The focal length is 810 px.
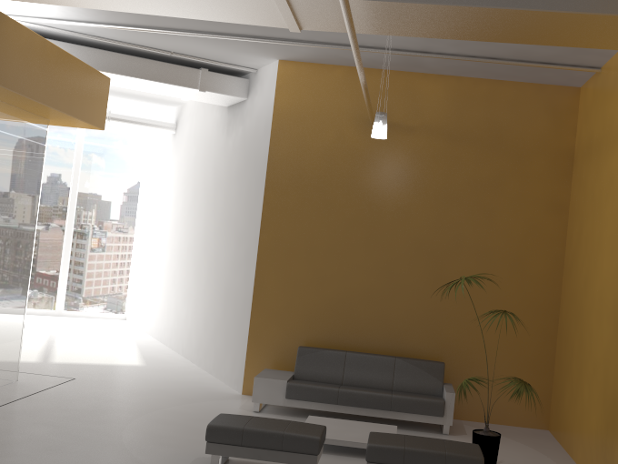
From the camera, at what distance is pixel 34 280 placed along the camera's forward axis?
1746 cm

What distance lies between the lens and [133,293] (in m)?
17.8

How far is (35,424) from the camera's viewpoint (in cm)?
823

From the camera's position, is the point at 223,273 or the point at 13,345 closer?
the point at 13,345

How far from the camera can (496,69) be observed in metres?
9.99

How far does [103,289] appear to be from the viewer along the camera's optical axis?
59.1 ft

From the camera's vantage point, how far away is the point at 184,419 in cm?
902

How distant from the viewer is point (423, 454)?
6860mm

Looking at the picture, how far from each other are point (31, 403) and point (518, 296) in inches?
237

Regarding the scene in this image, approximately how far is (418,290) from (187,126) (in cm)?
640

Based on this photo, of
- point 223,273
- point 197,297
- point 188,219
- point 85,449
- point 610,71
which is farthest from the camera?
point 188,219

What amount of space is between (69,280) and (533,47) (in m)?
12.1

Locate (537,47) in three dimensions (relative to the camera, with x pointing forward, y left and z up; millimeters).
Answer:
(8790, -2539, 2046)

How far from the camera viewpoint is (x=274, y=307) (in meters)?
10.8

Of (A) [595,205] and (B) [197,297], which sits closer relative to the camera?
(A) [595,205]

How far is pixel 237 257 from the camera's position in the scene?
1157cm

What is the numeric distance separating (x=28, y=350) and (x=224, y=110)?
4.79 m

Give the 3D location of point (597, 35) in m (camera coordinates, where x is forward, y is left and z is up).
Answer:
(6.70, -2.46, 1.67)

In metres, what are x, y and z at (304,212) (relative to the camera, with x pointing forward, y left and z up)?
(10.78, 0.06, 0.26)

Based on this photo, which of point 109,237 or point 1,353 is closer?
point 1,353

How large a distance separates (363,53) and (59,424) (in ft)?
18.0

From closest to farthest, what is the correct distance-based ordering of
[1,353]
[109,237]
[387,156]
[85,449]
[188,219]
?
1. [85,449]
2. [1,353]
3. [387,156]
4. [188,219]
5. [109,237]

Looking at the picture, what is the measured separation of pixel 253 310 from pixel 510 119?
167 inches
